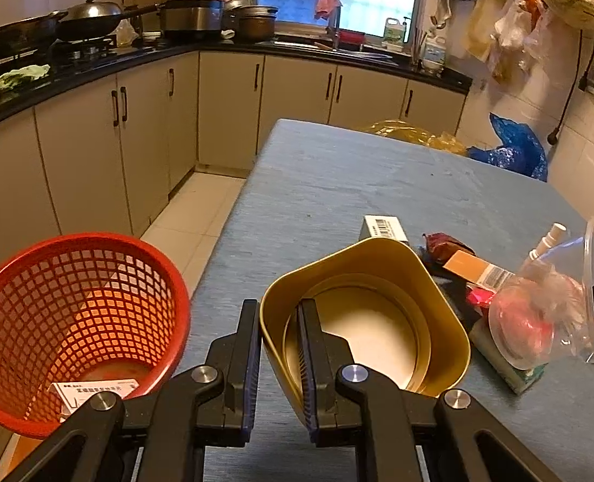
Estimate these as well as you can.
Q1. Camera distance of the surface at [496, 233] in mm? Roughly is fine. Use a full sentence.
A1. Measured from the camera, the surface at [496, 233] is 407 mm away.

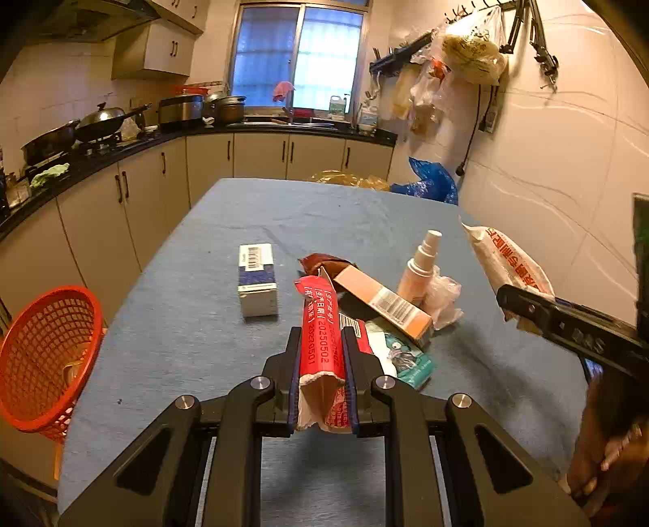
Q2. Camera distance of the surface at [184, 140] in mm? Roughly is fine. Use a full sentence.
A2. Measured from the camera, the surface at [184, 140] is 1309 mm away.

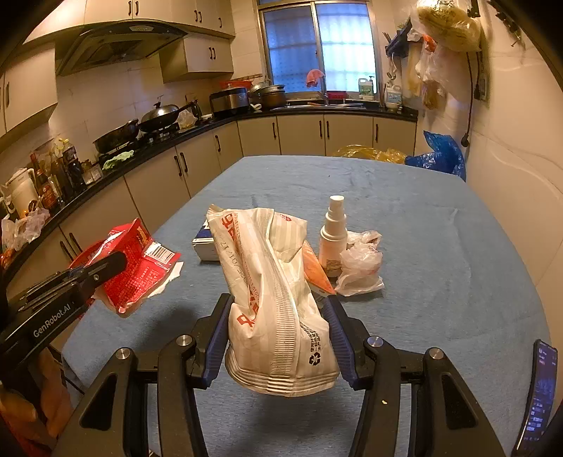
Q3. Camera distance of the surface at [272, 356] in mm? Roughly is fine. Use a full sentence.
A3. Measured from the camera, the surface at [272, 356] is 81 mm away.

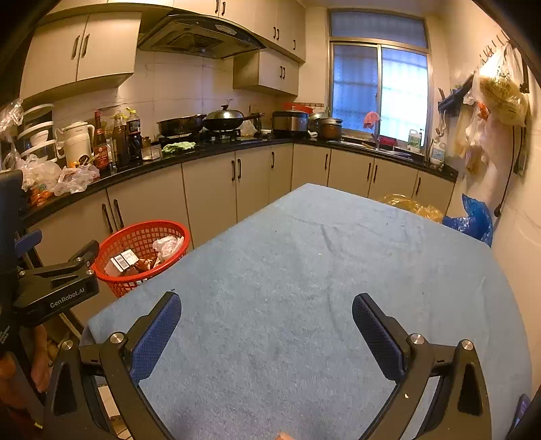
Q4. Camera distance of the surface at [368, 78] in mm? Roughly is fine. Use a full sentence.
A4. Measured from the camera, the surface at [368, 78] is 1573 mm away.

